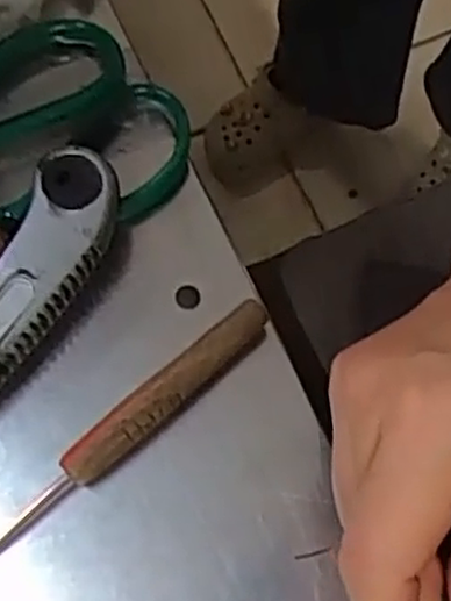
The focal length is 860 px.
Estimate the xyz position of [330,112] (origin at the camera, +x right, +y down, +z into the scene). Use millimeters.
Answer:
(145, -253, 1196)

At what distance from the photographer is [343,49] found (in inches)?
42.57

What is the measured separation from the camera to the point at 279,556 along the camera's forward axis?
1.066 ft

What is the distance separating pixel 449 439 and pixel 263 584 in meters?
0.146

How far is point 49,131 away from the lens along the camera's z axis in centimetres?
39.8

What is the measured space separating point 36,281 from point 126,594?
0.127 m

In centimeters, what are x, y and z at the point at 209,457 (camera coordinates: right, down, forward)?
(-0.6, 6.3, 34.0)

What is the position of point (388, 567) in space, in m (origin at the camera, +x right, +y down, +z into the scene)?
(0.041, 0.068, 0.208)

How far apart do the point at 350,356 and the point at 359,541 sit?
0.053 meters

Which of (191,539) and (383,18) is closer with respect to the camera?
(191,539)

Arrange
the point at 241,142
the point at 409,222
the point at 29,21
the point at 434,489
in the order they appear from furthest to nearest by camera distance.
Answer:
1. the point at 241,142
2. the point at 409,222
3. the point at 29,21
4. the point at 434,489

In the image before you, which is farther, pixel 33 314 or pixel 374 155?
pixel 374 155

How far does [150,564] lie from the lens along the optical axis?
32.5 cm

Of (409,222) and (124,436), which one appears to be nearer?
(124,436)

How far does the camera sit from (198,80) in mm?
1546

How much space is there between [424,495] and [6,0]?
11.93 inches

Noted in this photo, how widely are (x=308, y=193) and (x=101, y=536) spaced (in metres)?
1.084

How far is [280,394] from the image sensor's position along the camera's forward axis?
0.352 meters

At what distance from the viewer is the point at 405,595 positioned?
0.687ft

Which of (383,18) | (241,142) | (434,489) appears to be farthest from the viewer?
(241,142)

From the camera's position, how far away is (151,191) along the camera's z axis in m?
0.384

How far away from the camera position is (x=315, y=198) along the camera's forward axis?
4.499ft

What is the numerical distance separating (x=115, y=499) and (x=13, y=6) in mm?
224
